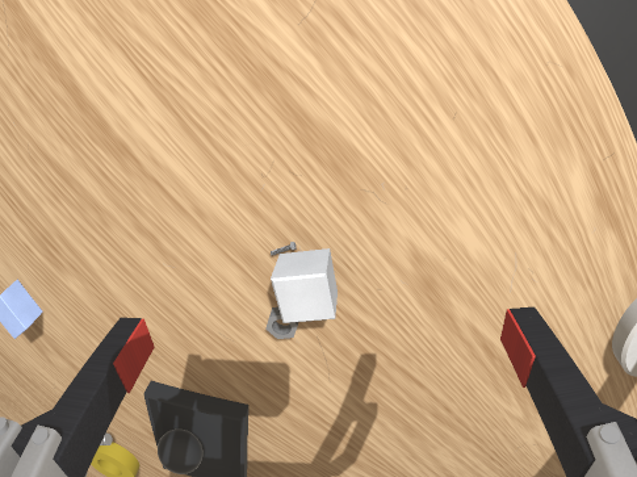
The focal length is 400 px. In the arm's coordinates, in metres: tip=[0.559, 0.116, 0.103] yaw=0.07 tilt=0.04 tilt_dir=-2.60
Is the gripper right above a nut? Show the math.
Nut: pixel (279, 327)
Spot straight below the gripper: (340, 187)
Error right in the picture ≈ -0.046 m
Error up in the picture ≈ -0.095 m
Picture right, in the arm's axes = (cos(yaw), sin(yaw)) = (cos(0.07), sin(0.07)) = (0.998, 0.070)
Picture up, in the arm's axes = (-sin(yaw), cos(yaw)) = (-0.070, 0.998)
Move = error right × picture right + error up × picture up = -0.046 × (0.998, 0.070) + (-0.095) × (-0.070, 0.998) = (-0.039, -0.098) m
Target = tip + move = (0.559, 0.116) + (-0.039, -0.098) = (0.520, 0.018) m
Length of the move = √((-0.039)² + (-0.098)²) = 0.105 m
Lined up (within 0.02 m)? 0.105 ≥ 0.02, so no
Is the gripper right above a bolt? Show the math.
Bolt: pixel (284, 249)
Spot straight below the gripper: (340, 187)
Error right in the picture ≈ -0.035 m
Error up in the picture ≈ -0.036 m
Picture right, in the arm's axes = (cos(yaw), sin(yaw)) = (cos(0.07), sin(0.07)) = (0.998, 0.070)
Picture up, in the arm's axes = (-sin(yaw), cos(yaw)) = (-0.070, 0.998)
Move = error right × picture right + error up × picture up = -0.035 × (0.998, 0.070) + (-0.036) × (-0.070, 0.998) = (-0.032, -0.038) m
Target = tip + move = (0.559, 0.116) + (-0.032, -0.038) = (0.527, 0.078) m
Length of the move = √((-0.032)² + (-0.038)²) = 0.050 m
Lined up (within 0.02 m)? 0.050 ≥ 0.02, so no
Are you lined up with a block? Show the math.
Block: pixel (305, 285)
Spot straight below the gripper: (340, 187)
Error right in the picture ≈ -0.019 m
Error up in the picture ≈ -0.045 m
Picture right, in the arm's axes = (cos(yaw), sin(yaw)) = (cos(0.07), sin(0.07)) = (0.998, 0.070)
Picture up, in the arm's axes = (-sin(yaw), cos(yaw)) = (-0.070, 0.998)
Move = error right × picture right + error up × picture up = -0.019 × (0.998, 0.070) + (-0.045) × (-0.070, 0.998) = (-0.016, -0.046) m
Target = tip + move = (0.559, 0.116) + (-0.016, -0.046) = (0.543, 0.070) m
Length of the move = √((-0.016)² + (-0.046)²) = 0.049 m
Lined up (within 0.02 m)? 0.049 ≥ 0.02, so no
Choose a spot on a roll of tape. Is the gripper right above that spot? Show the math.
Roll of tape: pixel (117, 457)
Spot straight below the gripper: (340, 187)
Error right in the picture ≈ -0.259 m
Error up in the picture ≈ -0.282 m
Picture right, in the arm's axes = (cos(yaw), sin(yaw)) = (cos(0.07), sin(0.07)) = (0.998, 0.070)
Picture up, in the arm's axes = (-sin(yaw), cos(yaw)) = (-0.070, 0.998)
Move = error right × picture right + error up × picture up = -0.259 × (0.998, 0.070) + (-0.282) × (-0.070, 0.998) = (-0.239, -0.300) m
Target = tip + move = (0.559, 0.116) + (-0.239, -0.300) = (0.320, -0.184) m
Length of the move = √((-0.239)² + (-0.300)²) = 0.384 m
Lined up (within 0.02 m)? 0.384 ≥ 0.02, so no
